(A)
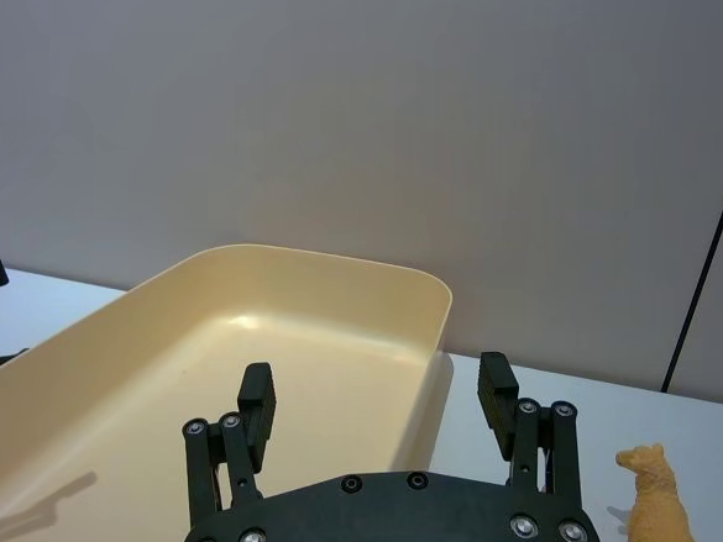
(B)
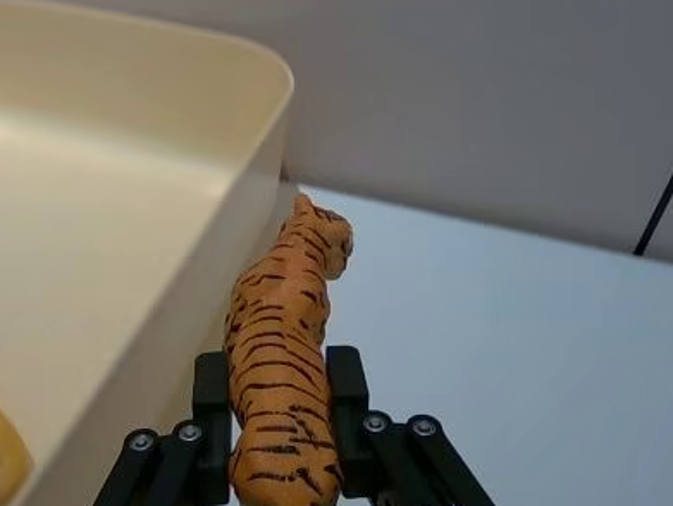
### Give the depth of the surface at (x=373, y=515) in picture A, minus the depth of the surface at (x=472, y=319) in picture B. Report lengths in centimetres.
-21.7cm

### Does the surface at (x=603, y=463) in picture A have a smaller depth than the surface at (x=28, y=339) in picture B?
No

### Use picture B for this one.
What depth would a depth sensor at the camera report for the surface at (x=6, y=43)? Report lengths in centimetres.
Approximately 36.4cm

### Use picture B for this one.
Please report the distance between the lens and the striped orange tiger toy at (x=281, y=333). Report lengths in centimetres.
Approximately 15.9cm

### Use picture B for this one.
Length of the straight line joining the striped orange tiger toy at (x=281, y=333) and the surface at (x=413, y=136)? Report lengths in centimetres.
Approximately 22.0cm

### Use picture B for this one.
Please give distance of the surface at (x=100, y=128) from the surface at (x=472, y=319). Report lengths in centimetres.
Approximately 23.1cm

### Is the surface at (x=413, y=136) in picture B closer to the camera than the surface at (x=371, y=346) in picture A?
Yes

